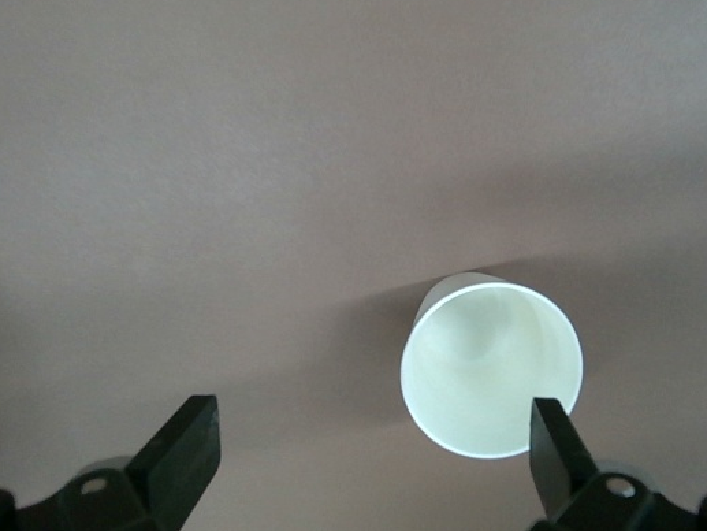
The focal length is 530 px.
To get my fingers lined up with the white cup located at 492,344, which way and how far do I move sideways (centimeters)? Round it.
right 6 centimeters
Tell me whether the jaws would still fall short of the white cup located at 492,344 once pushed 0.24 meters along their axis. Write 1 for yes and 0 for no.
0
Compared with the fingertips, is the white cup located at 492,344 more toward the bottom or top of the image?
top
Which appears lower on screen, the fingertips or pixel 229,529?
pixel 229,529
